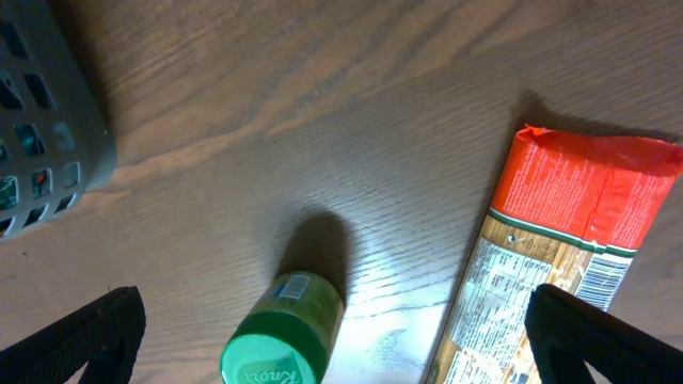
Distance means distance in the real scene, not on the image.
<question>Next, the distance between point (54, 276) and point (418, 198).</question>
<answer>376 millimetres</answer>
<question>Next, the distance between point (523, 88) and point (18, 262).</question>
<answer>496 millimetres</answer>
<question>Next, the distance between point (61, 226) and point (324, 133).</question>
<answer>283 millimetres</answer>
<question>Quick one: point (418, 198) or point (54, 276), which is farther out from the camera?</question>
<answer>point (54, 276)</answer>
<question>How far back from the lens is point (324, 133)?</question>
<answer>251 millimetres</answer>
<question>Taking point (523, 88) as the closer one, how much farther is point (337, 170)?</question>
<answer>42 millimetres</answer>
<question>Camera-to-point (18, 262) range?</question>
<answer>361 millimetres</answer>
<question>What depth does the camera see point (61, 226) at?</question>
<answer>334 millimetres</answer>
